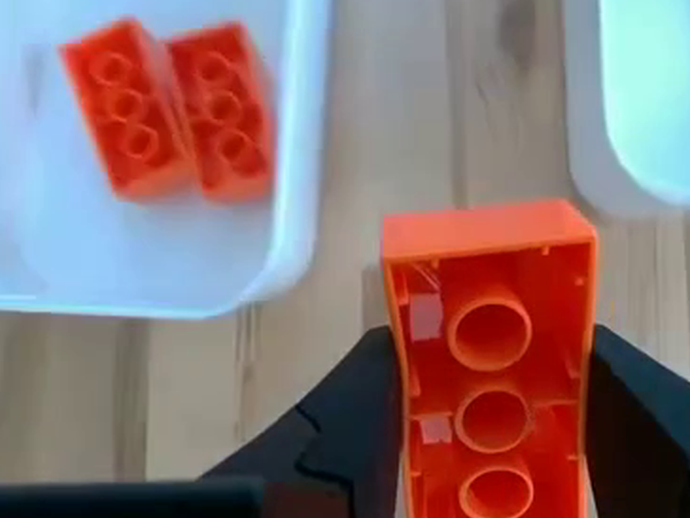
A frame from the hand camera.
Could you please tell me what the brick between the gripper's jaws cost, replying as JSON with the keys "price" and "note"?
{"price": null, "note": "The price can't be told from a photo."}

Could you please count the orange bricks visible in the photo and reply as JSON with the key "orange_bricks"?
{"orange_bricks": 3}

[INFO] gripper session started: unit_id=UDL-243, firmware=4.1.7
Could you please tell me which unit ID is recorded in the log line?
The unit ID is UDL-243.

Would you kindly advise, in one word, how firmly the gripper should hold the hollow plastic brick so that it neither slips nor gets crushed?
Moderately

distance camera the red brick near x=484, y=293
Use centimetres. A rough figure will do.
9 cm.

